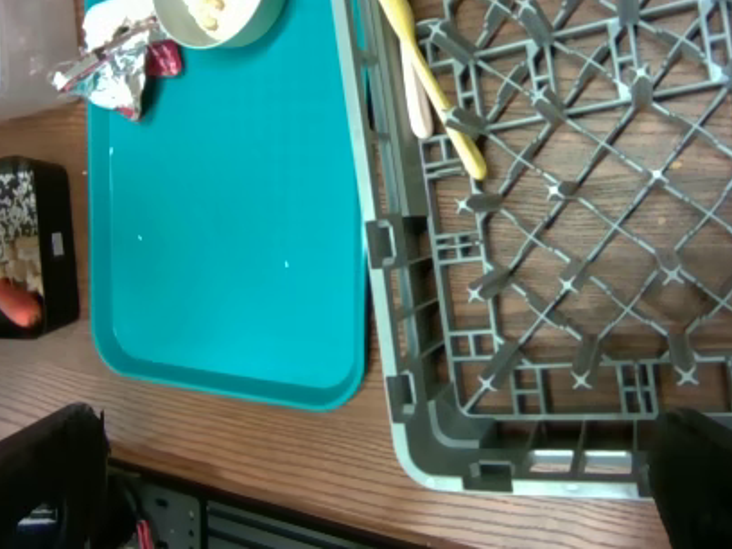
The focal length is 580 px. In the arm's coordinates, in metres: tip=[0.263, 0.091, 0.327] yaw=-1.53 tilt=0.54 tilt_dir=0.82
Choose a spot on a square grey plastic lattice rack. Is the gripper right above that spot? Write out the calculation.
Square grey plastic lattice rack: pixel (675, 174)
Going straight down, the gripper lands at: (567, 251)
Gap right in the picture ≈ 0.064 m
Gap up in the picture ≈ 0.051 m
Picture right, in the arm's axes = (cos(yaw), sin(yaw)) = (cos(-1.53), sin(-1.53)) = (0.041, -0.999)
Picture up, in the arm's axes = (-sin(yaw), cos(yaw)) = (0.999, 0.041)
Move = gap right · picture right + gap up · picture up = 0.064 · (0.041, -0.999) + 0.051 · (0.999, 0.041) = (0.054, -0.062) m
Goal = tip + move = (0.263, 0.091) + (0.054, -0.062) = (0.317, 0.029) m
Distance to move = √(0.054² + (-0.062)²) = 0.082 m
Lined up (within 0.02 m)? 0.082 ≥ 0.02, so no
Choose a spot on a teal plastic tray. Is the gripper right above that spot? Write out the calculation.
Teal plastic tray: pixel (228, 255)
Going straight down, the gripper lands at: (567, 251)
Gap right in the picture ≈ -0.290 m
Gap up in the picture ≈ -0.018 m
Picture right, in the arm's axes = (cos(yaw), sin(yaw)) = (cos(-1.53), sin(-1.53)) = (0.041, -0.999)
Picture up, in the arm's axes = (-sin(yaw), cos(yaw)) = (0.999, 0.041)
Move = gap right · picture right + gap up · picture up = -0.290 · (0.041, -0.999) + (-0.018) · (0.999, 0.041) = (-0.030, 0.289) m
Goal = tip + move = (0.263, 0.091) + (-0.030, 0.289) = (0.233, 0.380) m
Distance to move = √((-0.030)² + 0.289²) = 0.291 m
Lined up (within 0.02 m)? 0.291 ≥ 0.02, so no
